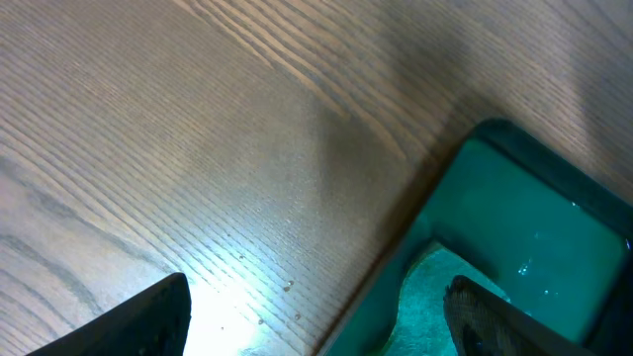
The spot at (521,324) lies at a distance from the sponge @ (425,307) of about 18.5 centimeters.
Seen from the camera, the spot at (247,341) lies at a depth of 25.4 centimeters.
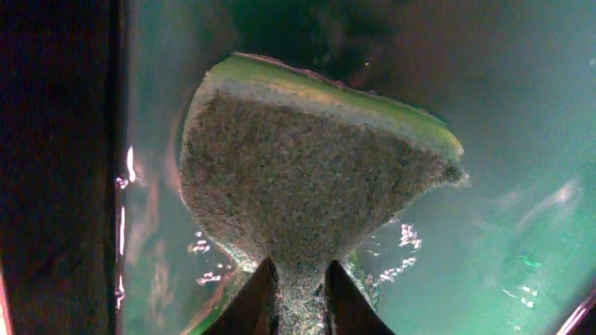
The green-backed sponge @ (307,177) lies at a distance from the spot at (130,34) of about 5.6 centimeters.
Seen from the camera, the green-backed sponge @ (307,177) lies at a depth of 7.2 centimeters.
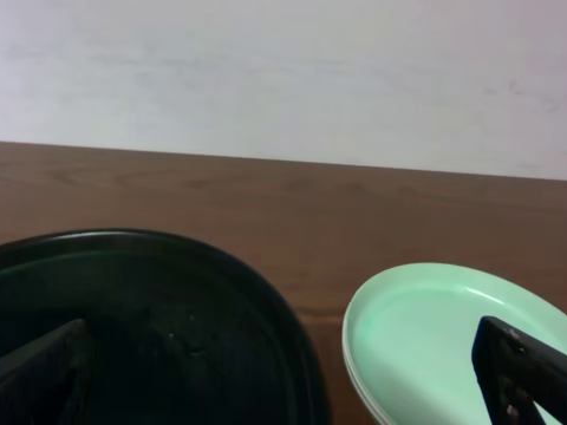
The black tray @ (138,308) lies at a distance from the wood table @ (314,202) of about 26.6 centimeters.
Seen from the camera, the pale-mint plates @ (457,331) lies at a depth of 31.5 centimeters.
